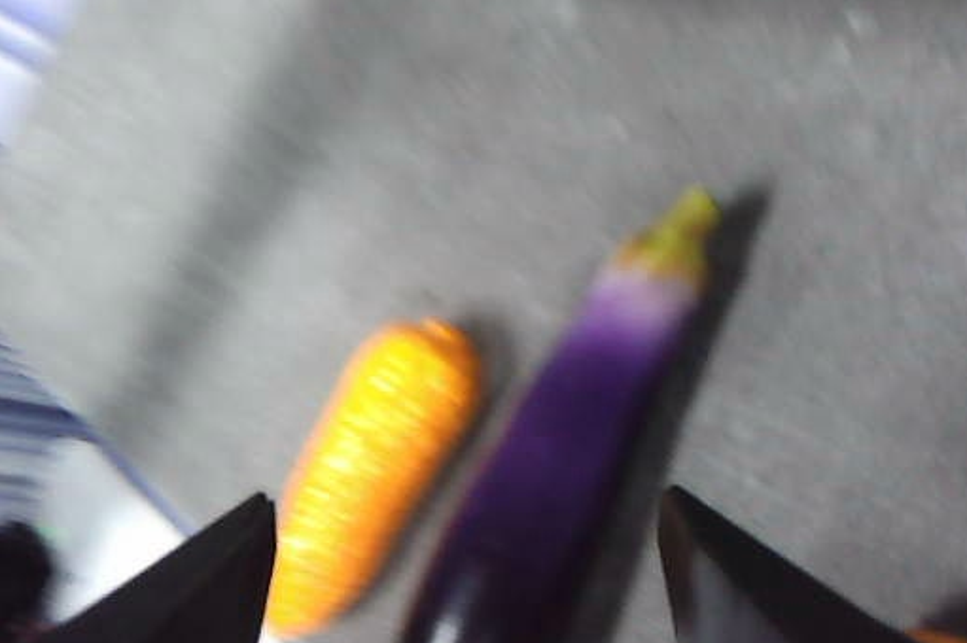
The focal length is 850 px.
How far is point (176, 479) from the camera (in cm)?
43.6
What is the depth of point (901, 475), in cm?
24.1
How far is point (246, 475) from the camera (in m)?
0.405
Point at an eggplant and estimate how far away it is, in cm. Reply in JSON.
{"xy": [555, 488], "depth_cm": 25.7}
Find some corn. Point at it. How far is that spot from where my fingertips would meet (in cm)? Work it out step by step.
Where the fingertips would meet: pixel (472, 517), depth ≈ 12.3 cm
Corn: pixel (366, 468), depth ≈ 31.7 cm
Forward = object depth - fingertip depth = 31.7 - 12.3 = 19.4 cm
Right of the fingertips ≈ -3.8 cm
Down from the fingertips ≈ 2.8 cm
Total distance = sqrt(forward^2 + right^2 + down^2) = sqrt(19.4^2 + (-3.8)^2 + 2.8^2) = 20.0 cm
